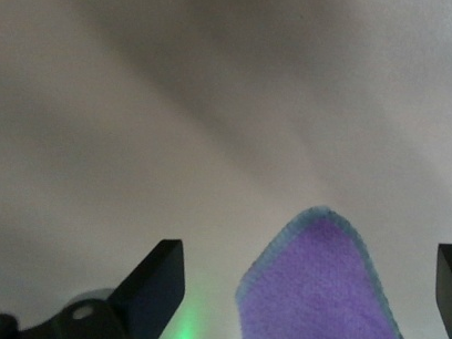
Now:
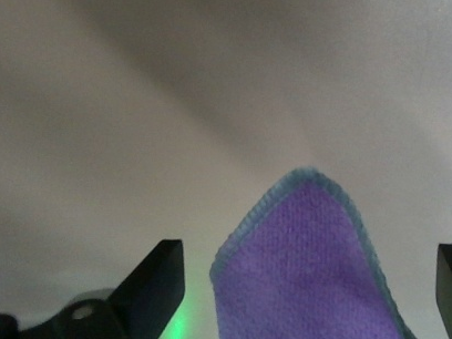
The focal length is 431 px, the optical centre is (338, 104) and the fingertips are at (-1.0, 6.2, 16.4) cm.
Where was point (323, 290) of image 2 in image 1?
[335, 311]
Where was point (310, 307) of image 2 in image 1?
[323, 326]
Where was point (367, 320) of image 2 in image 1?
[372, 338]
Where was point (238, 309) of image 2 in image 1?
[261, 328]
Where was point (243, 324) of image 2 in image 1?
out of view
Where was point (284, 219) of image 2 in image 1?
[300, 250]
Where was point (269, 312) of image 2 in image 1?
[288, 331]
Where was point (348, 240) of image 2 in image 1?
[356, 268]
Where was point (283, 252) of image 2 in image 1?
[299, 278]
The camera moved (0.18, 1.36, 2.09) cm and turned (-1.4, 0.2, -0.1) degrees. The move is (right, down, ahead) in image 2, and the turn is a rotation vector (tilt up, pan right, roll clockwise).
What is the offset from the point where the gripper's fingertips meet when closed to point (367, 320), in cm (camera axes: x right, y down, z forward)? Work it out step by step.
Match in image 1: (372, 338)
Lens distortion: small
Corrected for the turn = (372, 338) rotated by (1.4, -0.2, 0.1) degrees = (370, 325)
Disparity in y = 325 - 320 = 5 px, too small to triangulate
Depth ~ 14.5 cm
Right of the camera = (x - centre x) * depth / focal length = (367 - 338) * 14.5 / 431 = 1.0 cm
Down from the camera = (y - centre y) * depth / focal length = (320 - 104) * 14.5 / 431 = 7.3 cm
Offset = (right, down, depth) - fingertips = (1.0, 7.3, 14.5) - (-1.0, 6.2, 16.4) = (2.0, 1.1, -1.9) cm
Would closing now pinch that exact spot? maybe
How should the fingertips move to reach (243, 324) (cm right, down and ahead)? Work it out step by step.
Match in image 1: out of view, so can't triangulate
Depth ~ 15.1 cm
Right of the camera = (x - centre x) * depth / focal length = (243 - 338) * 15.1 / 431 = -3.3 cm
Down from the camera = (y - centre y) * depth / focal length = (324 - 104) * 15.1 / 431 = 7.7 cm
Offset = (right, down, depth) - fingertips = (-3.3, 7.7, 15.1) - (-1.0, 6.2, 16.4) = (-2.3, 1.5, -1.3) cm
Would closing now pinch that exact spot? maybe
